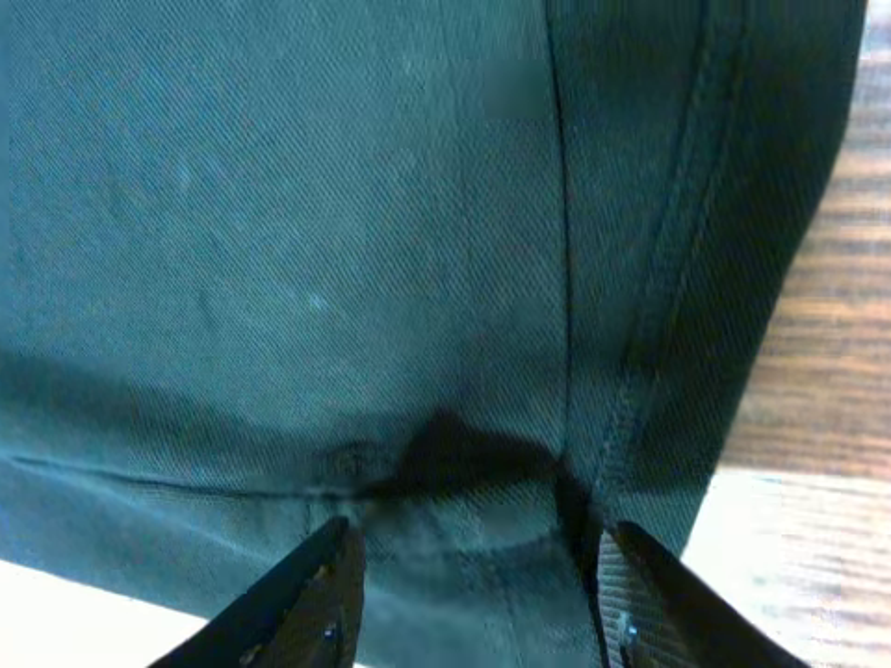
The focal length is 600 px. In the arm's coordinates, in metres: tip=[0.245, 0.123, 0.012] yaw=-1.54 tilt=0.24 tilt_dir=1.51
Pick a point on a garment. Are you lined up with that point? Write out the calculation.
Garment: pixel (342, 253)
Going straight down, the gripper lands at: (503, 478)
Gap right in the picture: about -0.031 m
Gap up in the picture: about 0.040 m
Picture right, in the arm's axes = (cos(yaw), sin(yaw)) = (cos(-1.54), sin(-1.54)) = (0.031, -1.000)
Picture up, in the arm's axes = (-sin(yaw), cos(yaw)) = (1.000, 0.031)
Move = gap right * picture right + gap up * picture up = -0.031 * (0.031, -1.000) + 0.040 * (1.000, 0.031) = (0.039, 0.032) m
Goal = tip + move = (0.245, 0.123) + (0.039, 0.032) = (0.284, 0.155) m
Distance to move = sqrt(0.039^2 + 0.032^2) = 0.050 m
Lined up (within 0.02 m)? 0.050 >= 0.02, so no
